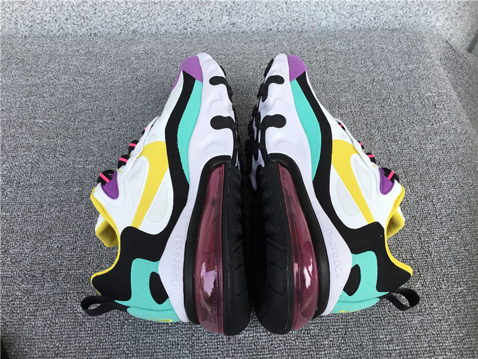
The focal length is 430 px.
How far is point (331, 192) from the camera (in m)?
0.353
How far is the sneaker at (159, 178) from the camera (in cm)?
40.5
